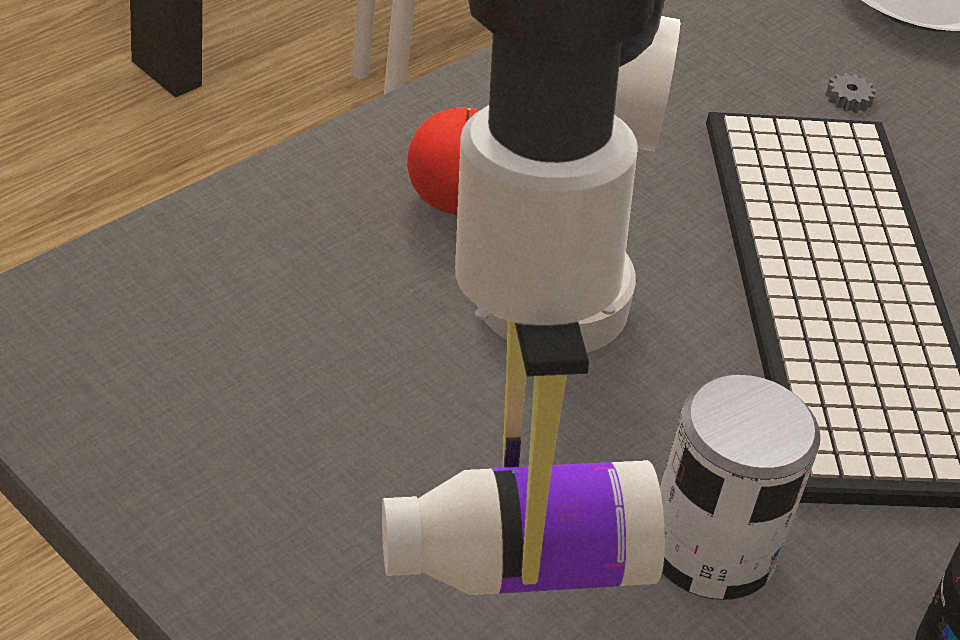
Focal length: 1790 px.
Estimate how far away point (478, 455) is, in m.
1.050
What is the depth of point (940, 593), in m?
0.944
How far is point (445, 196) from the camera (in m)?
1.167
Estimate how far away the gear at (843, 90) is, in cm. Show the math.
Physical size ≈ 3.5 cm
Edge pixels: (828, 85), (872, 100)
Size in the image = sqrt((872 - 828)^2 + (100 - 85)^2) = 46 px
Depth = focal length * physical size / size in the image = 1790 * 3.5 / 46 = 136.2 cm
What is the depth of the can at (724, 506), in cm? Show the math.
Physical size ≈ 12.6 cm
Edge pixels: (695, 594), (766, 379)
Size in the image = sqrt((766 - 695)^2 + (594 - 379)^2) = 226 px
Depth = focal length * physical size / size in the image = 1790 * 12.6 / 226 = 99.8 cm
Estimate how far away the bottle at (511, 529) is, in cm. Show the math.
Physical size ≈ 10.7 cm
Edge pixels: (382, 537), (663, 521)
Size in the image = sqrt((663 - 382)^2 + (537 - 521)^2) = 281 px
Depth = focal length * physical size / size in the image = 1790 * 10.7 / 281 = 68.2 cm
